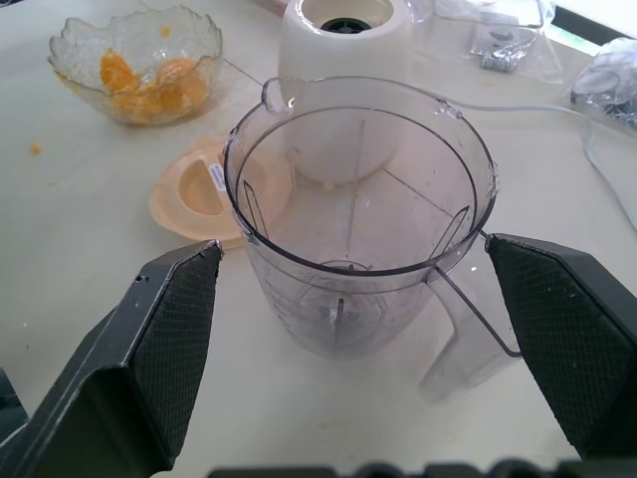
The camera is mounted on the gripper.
Report the depth value at the surface at (168, 397). Use cm. 6.6
Quick one: depth of the surface at (500, 64) in cm? 52.2
distance from camera to the surface at (175, 132) in cm? 44.4
From this vantage point, how far off is the surface at (631, 128) in cm? 44.1
Estimate depth: the surface at (181, 19). Use cm. 47.3
Work out how far the surface at (168, 397) is from the surface at (385, 30). Use cm. 33.1
